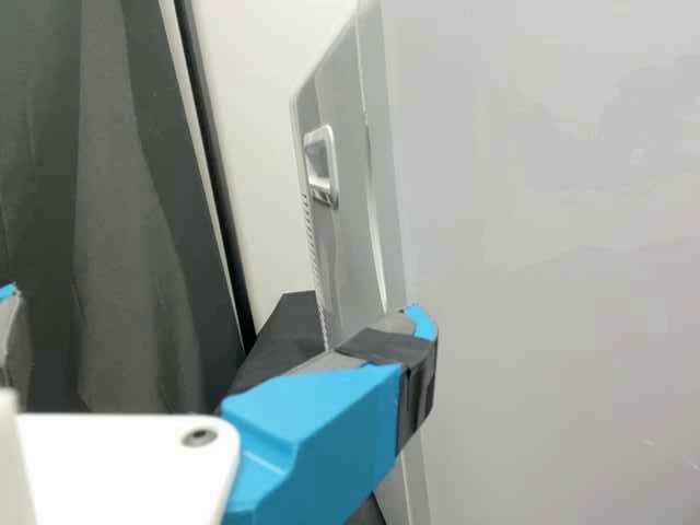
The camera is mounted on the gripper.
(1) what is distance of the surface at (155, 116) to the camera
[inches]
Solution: 30.8 inches
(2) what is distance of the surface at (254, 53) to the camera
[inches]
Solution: 33.4 inches
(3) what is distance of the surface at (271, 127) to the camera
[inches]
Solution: 34.4 inches
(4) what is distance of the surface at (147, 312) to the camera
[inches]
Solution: 30.9 inches
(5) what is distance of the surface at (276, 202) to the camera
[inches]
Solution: 35.6 inches
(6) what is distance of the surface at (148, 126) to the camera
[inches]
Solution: 30.5 inches
